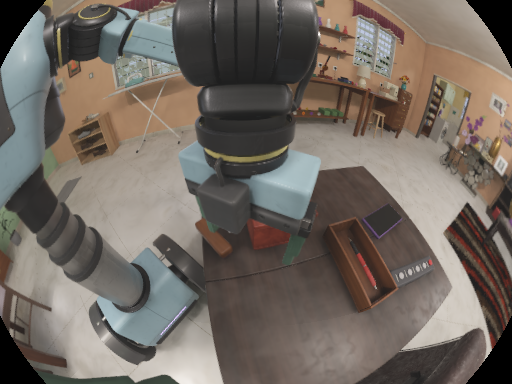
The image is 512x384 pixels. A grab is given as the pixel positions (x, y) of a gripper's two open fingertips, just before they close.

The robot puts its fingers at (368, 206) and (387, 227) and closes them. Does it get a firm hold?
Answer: No

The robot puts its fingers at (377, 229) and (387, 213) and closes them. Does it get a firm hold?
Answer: No

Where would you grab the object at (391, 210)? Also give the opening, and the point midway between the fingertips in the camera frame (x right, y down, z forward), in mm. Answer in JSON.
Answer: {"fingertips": [[373, 209], [393, 231]], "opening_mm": 90, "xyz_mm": [353, 79, 380]}

